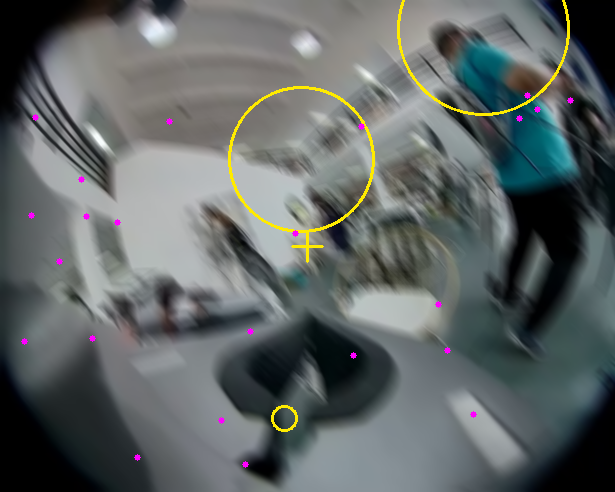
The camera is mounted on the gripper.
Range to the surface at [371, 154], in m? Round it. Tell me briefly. 3.3 meters from the camera.
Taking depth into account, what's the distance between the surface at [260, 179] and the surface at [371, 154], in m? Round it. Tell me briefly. Estimated: 2.9 meters.
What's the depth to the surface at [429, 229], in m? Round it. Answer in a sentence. Its depth is about 2.2 meters.
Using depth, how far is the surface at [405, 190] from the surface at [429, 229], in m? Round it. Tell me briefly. Roughly 1.6 meters.
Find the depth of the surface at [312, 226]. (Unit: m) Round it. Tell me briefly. About 2.9 meters.
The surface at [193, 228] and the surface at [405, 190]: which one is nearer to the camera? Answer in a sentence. The surface at [193, 228] sits closer.
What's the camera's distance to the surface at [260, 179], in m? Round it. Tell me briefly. About 2.6 meters from the camera.
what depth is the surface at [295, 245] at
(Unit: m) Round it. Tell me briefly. 2.8 meters or so.
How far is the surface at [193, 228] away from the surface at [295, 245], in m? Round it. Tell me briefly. roughly 1.8 meters
